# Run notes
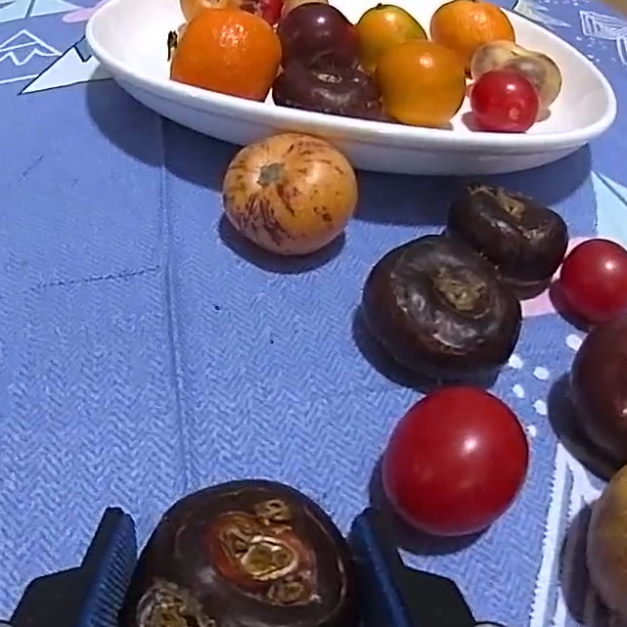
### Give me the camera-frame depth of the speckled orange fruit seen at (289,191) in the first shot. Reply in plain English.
Close to 0.164m.

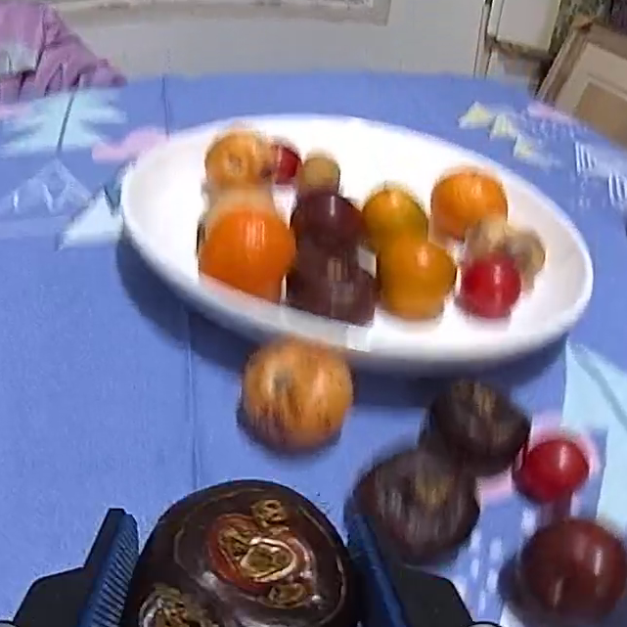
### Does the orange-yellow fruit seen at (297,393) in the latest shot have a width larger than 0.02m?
Yes

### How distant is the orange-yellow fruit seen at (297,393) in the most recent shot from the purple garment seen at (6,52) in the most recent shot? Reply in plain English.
I'd say 0.986m.

